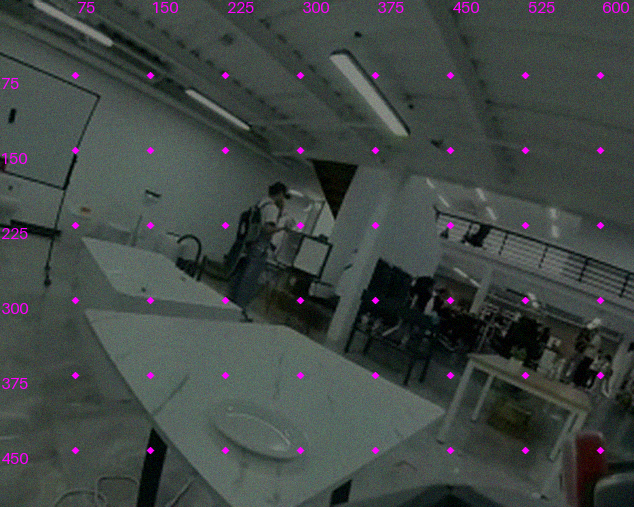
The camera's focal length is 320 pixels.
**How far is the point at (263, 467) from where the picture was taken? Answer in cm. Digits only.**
40.3

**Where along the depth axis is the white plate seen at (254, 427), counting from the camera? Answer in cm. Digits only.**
49.1

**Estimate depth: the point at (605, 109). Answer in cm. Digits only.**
174.4

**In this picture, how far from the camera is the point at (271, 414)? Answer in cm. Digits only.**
52.9

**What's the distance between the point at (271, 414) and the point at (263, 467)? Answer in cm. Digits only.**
12.8

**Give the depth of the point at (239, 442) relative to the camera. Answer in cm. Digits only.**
43.3

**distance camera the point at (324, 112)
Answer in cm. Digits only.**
474.6

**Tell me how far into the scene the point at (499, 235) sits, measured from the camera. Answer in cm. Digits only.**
487.6

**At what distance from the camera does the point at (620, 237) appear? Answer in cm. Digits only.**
396.8

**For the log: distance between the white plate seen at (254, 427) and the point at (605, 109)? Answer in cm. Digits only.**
291.1

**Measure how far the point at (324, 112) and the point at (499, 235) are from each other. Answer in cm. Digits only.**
340.2

